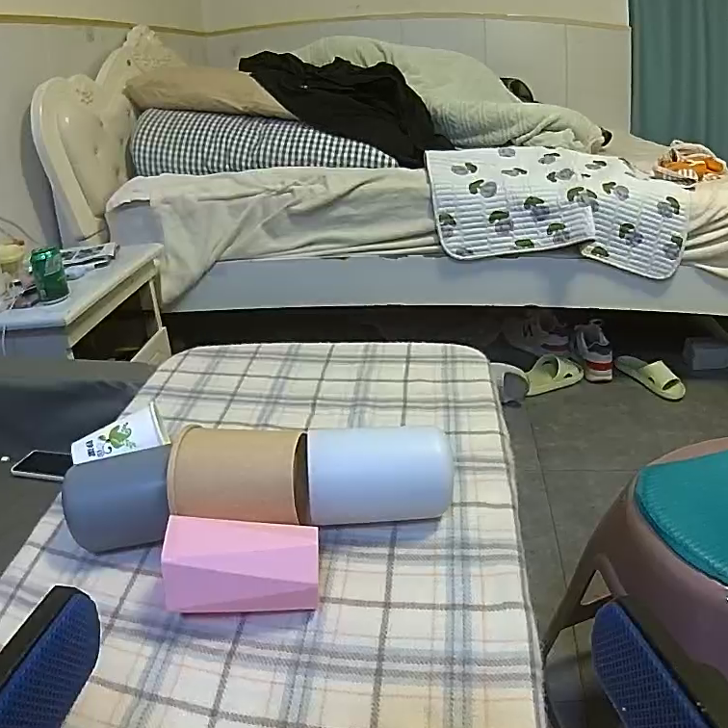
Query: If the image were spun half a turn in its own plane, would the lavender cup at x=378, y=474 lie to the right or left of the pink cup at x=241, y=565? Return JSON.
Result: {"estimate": "left"}
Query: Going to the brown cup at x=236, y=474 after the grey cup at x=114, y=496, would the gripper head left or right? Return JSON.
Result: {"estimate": "right"}
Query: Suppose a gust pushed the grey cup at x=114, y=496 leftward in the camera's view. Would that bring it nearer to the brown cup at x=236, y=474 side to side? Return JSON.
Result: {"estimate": "no"}
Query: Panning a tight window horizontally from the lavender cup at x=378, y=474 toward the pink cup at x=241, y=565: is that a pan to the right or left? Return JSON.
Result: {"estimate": "left"}
